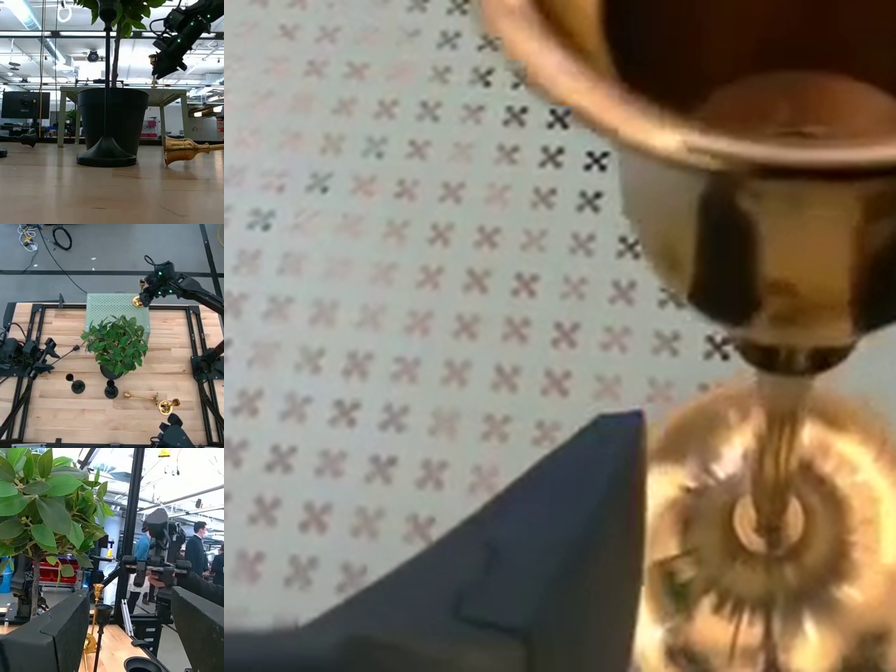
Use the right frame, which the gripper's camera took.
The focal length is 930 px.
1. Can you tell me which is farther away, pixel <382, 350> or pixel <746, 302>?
pixel <382, 350>
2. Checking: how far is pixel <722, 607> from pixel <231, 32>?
200 mm
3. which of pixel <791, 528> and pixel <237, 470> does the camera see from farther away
pixel <237, 470>
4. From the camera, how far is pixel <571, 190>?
225 mm
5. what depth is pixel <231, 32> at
261 mm
